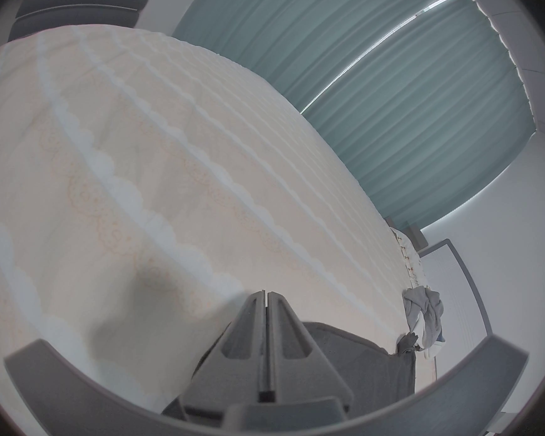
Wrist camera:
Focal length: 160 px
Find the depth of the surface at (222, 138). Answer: 6.7 in
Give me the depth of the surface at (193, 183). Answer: 4.5 in
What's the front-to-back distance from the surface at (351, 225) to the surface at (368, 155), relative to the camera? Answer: 34.2 in
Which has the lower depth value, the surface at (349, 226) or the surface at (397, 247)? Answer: the surface at (349, 226)
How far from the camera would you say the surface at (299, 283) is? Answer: 5.7 in
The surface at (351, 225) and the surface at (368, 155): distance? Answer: 47.7 in
